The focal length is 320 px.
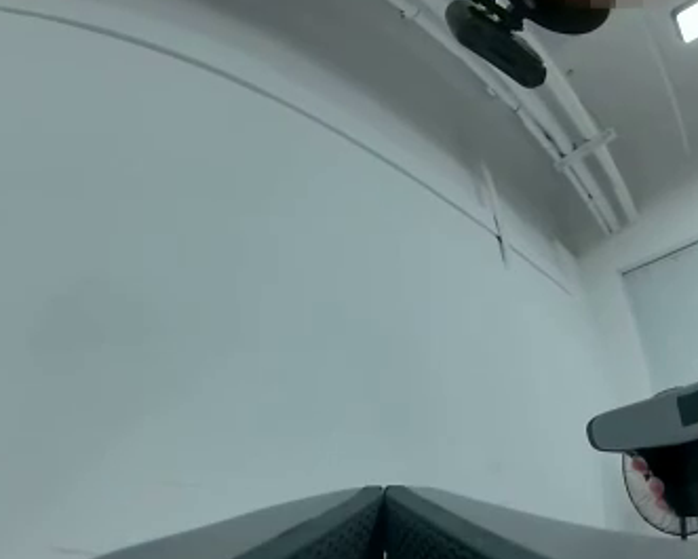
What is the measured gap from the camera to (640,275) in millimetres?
1567

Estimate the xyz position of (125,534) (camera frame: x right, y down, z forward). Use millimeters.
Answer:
(-313, 324, 300)

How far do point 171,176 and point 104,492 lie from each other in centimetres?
54.6

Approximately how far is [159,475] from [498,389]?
2.858 ft

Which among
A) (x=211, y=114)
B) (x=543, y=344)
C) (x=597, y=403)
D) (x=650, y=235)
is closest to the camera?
(x=211, y=114)

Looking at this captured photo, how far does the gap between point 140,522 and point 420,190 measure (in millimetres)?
1099

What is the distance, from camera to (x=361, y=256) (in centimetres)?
76.8

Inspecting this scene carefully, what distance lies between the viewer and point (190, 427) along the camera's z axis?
0.42 metres

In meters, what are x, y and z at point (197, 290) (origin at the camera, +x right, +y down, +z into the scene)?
(-0.257, 0.013, 0.521)

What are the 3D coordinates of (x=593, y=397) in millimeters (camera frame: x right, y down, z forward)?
(1215, 554, 1241)

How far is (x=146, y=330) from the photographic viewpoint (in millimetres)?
450

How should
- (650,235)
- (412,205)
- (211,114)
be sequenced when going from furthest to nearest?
(650,235) → (412,205) → (211,114)

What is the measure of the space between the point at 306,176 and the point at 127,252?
1.469 ft

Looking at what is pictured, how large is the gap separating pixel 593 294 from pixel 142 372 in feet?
7.66

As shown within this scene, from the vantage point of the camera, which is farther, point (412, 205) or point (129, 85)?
point (412, 205)

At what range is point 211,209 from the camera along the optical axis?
602 mm

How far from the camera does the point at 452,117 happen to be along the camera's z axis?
163.4 cm

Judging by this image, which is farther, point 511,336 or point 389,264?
point 511,336

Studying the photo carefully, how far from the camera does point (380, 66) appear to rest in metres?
1.41

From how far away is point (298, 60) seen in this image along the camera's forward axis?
1032 mm

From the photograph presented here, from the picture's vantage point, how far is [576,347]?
4.351 feet

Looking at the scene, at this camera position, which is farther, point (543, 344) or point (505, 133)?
point (505, 133)

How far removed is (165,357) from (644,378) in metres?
2.23
